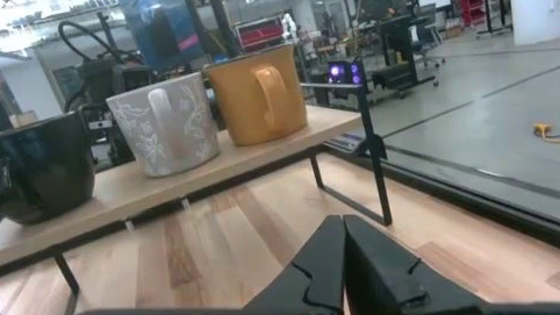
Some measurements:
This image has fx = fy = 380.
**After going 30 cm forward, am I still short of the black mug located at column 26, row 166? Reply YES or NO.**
NO

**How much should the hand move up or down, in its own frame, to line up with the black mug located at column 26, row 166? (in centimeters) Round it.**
Move 6 cm down.

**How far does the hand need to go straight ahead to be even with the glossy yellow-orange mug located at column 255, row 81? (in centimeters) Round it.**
30 cm ahead.

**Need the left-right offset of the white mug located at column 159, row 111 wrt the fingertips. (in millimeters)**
Probably 138 mm left.

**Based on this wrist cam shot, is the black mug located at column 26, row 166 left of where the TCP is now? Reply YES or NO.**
YES

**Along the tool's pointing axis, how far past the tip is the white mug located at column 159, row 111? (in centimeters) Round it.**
Approx. 23 cm.

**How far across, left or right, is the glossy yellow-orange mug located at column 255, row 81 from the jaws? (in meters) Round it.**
Looks like 0.06 m left.

